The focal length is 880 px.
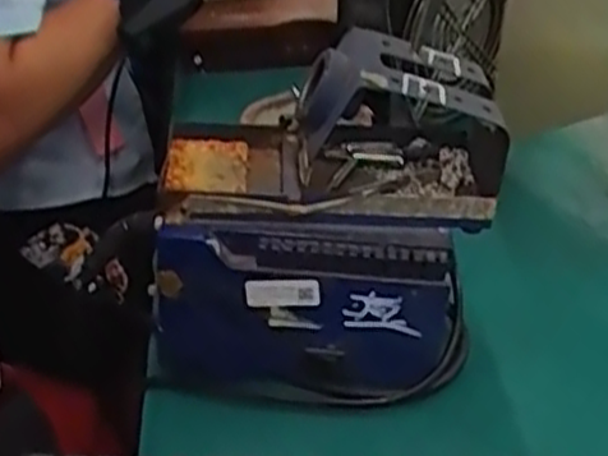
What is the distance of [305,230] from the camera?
405 mm

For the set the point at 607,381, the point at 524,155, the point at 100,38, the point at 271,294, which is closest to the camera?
the point at 271,294

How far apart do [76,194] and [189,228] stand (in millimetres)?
425

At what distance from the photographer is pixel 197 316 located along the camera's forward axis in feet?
1.405

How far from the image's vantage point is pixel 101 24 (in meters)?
0.665

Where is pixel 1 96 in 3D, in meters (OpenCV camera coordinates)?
(-0.206, -0.090, 0.591)

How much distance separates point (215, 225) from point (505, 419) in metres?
0.169

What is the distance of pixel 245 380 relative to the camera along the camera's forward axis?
450 millimetres

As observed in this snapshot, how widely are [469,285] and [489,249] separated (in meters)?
0.040

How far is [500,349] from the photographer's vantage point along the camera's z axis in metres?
0.457

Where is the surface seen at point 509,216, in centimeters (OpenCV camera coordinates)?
(12.4, -0.7, 54.0)

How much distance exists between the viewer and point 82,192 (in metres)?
0.805

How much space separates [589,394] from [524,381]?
0.035m

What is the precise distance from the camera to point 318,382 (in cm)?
44.1

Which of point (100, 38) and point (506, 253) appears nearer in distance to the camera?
point (506, 253)

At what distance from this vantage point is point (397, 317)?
419mm

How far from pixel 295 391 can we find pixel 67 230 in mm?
413

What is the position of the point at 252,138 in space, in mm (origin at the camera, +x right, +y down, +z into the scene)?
(-27, -46, 456)

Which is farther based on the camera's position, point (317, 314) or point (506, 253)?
point (506, 253)

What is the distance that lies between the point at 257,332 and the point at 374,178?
0.317 feet

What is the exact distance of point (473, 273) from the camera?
1.603ft

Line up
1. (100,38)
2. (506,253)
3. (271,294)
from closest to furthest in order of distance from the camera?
(271,294) < (506,253) < (100,38)

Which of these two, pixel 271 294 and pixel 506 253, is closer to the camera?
pixel 271 294
